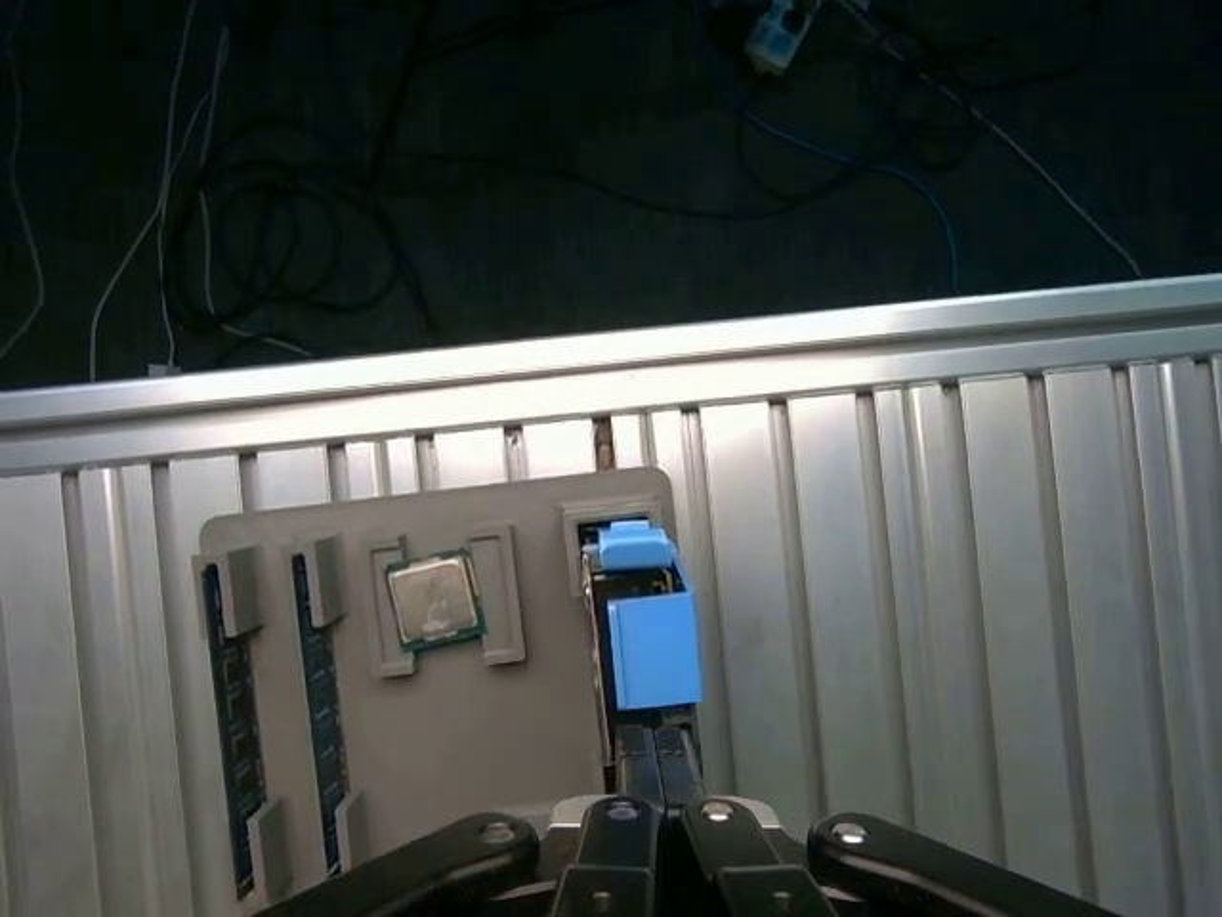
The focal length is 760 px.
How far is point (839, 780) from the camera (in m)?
0.338
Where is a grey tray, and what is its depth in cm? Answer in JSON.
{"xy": [480, 767], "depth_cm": 32.9}
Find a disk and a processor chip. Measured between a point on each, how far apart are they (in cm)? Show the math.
Disk: at (644, 640), depth ≈ 17.9 cm
Processor chip: at (438, 598), depth ≈ 31.7 cm
Gap in the image plane ≈ 8.2 cm
Depth gap = 31.7 − 17.9 = 13.8 cm
Total distance = √(gap in the image plane² + depth gap²) = √(8.2² + 13.8²) = 16.1 cm
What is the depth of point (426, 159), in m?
1.163
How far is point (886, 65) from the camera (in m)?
1.176
